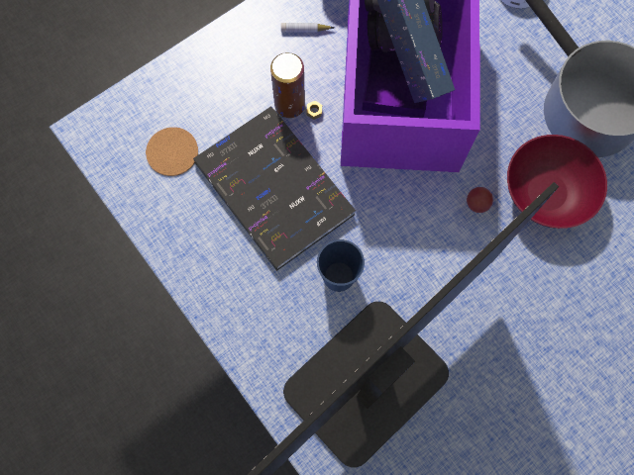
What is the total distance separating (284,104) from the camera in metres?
1.25

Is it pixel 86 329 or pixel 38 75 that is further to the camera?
pixel 38 75

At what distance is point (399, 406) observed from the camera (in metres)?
1.16

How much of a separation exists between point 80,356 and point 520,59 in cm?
128.9

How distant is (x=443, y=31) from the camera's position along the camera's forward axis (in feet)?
4.43

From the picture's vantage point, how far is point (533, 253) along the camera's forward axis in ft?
4.06

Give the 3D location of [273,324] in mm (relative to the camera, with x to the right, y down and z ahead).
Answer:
(-68, 137, 1202)

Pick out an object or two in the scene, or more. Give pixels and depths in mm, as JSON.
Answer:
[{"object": "monitor", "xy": [354, 347], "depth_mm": 1182}, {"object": "bowl", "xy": [563, 169], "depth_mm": 1269}]

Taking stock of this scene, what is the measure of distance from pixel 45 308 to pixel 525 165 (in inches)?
51.34

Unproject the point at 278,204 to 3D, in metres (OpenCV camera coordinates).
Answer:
(-0.062, -0.054, 1.237)

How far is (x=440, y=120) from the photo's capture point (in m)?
1.12

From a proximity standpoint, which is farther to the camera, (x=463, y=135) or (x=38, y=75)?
(x=38, y=75)

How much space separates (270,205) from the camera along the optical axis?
4.055ft

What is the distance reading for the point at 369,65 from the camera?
4.309 ft

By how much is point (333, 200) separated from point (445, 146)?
0.20 m

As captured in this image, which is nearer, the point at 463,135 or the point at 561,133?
the point at 463,135

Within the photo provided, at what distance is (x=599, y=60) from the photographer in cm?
129.5

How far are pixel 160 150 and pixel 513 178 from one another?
59.0cm
